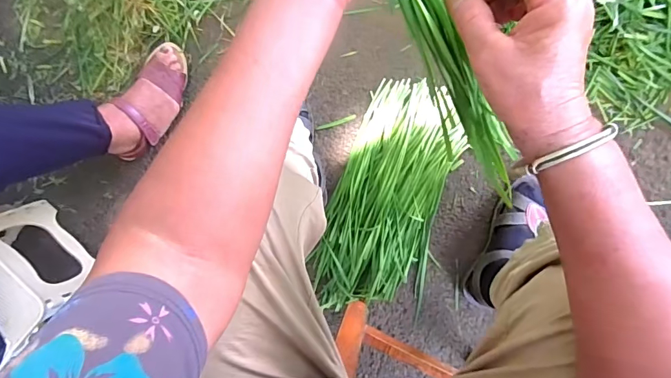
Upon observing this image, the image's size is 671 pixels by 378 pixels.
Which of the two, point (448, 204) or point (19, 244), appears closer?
point (448, 204)

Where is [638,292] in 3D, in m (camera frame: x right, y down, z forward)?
(0.178, 0.061, 0.243)

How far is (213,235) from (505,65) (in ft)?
0.683

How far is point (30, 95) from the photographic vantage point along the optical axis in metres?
0.853

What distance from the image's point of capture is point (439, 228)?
0.754m

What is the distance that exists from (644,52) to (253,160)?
692mm

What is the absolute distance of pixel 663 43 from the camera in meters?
0.657

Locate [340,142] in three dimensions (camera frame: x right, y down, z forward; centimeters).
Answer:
(1.0, -8.6, 77.2)

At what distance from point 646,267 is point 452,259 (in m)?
0.523

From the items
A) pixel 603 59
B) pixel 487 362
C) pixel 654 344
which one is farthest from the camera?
pixel 603 59

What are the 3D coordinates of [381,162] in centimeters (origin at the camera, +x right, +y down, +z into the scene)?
(8.0, -4.6, 71.8)

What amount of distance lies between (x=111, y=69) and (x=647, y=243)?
2.884 ft

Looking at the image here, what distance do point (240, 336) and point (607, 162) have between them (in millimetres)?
303

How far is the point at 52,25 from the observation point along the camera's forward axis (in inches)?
33.00

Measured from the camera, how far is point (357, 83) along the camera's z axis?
0.769m

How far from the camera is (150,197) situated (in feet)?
0.884

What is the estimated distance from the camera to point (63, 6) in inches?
32.50

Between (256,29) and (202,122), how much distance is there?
0.070 metres

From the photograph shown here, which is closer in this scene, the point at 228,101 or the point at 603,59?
the point at 228,101

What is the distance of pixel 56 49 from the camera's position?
0.834 meters

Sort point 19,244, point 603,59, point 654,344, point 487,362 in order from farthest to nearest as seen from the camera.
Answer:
point 19,244 > point 603,59 > point 487,362 > point 654,344

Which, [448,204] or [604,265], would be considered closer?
[604,265]

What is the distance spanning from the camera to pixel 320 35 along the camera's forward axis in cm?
28.9
